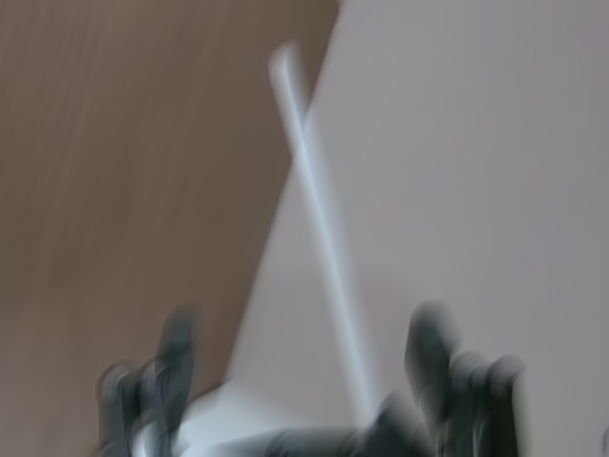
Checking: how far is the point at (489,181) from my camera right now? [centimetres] 58.3
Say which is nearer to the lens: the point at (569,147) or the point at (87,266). point at (87,266)
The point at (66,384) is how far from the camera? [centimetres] 47.3
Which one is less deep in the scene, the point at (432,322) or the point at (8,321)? point at (432,322)
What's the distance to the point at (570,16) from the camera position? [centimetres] 51.7
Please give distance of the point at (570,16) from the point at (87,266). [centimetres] 51.4
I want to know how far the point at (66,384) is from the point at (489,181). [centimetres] 47.7
